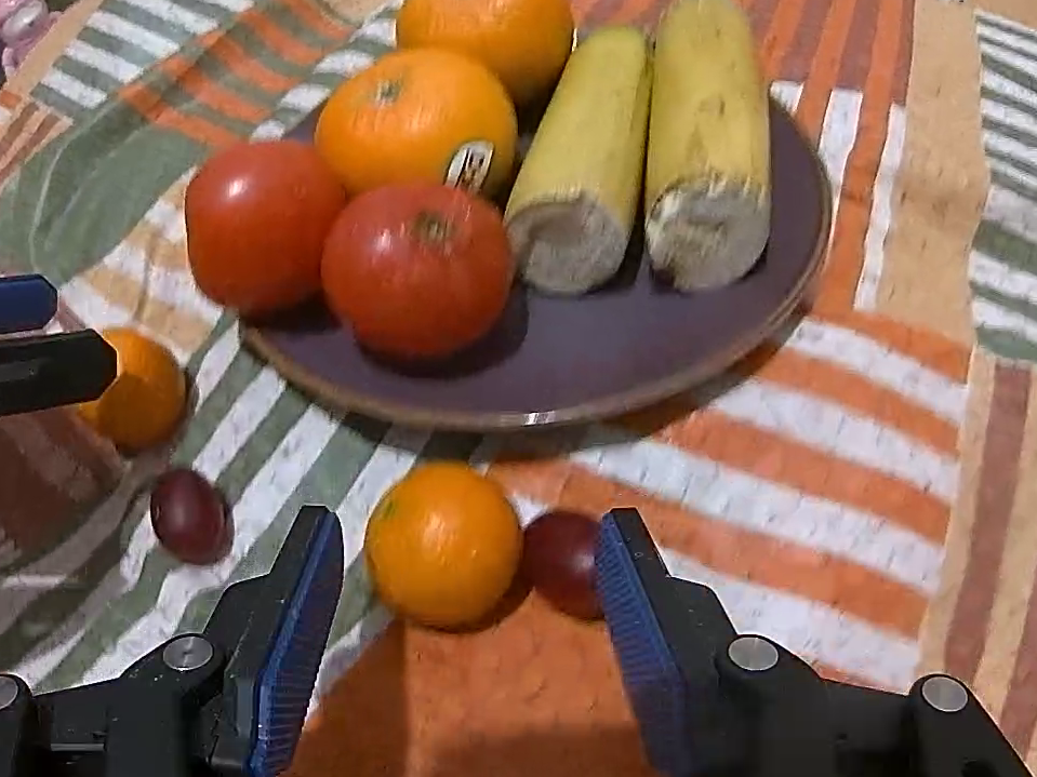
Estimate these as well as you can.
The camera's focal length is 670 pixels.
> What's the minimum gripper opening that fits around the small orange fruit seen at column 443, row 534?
1.2in
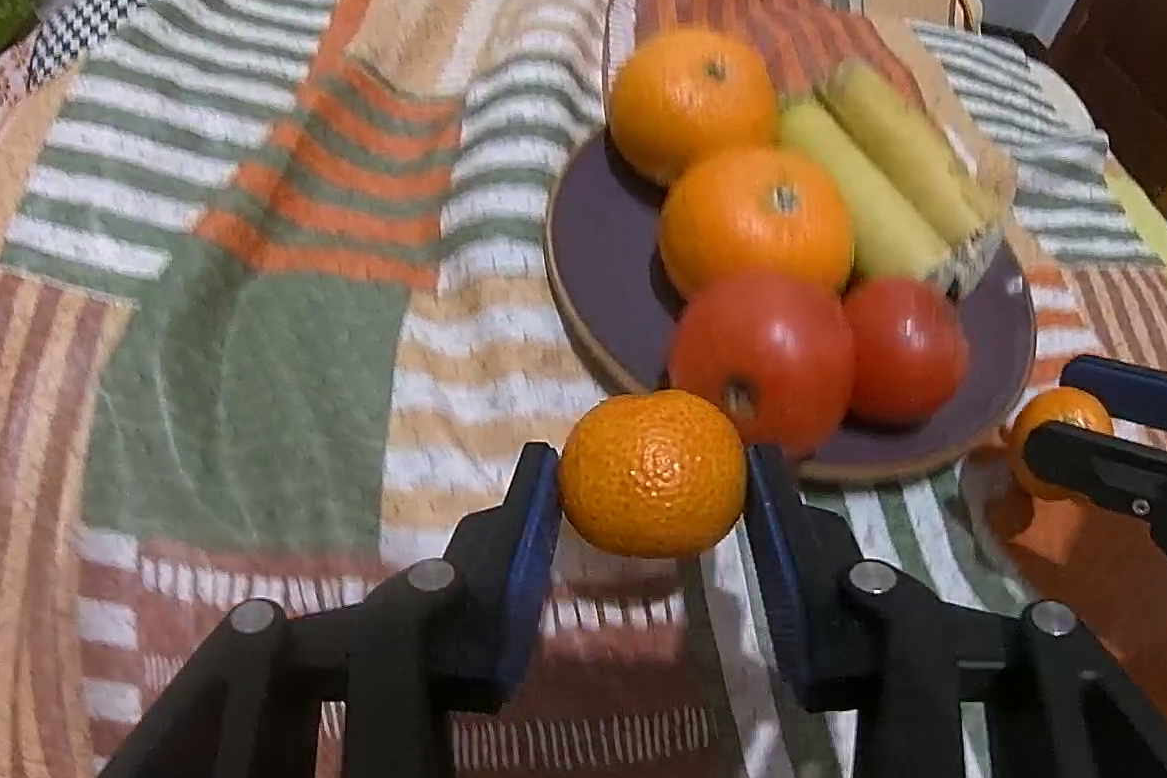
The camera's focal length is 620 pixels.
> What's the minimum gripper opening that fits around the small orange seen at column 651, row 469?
1.3in
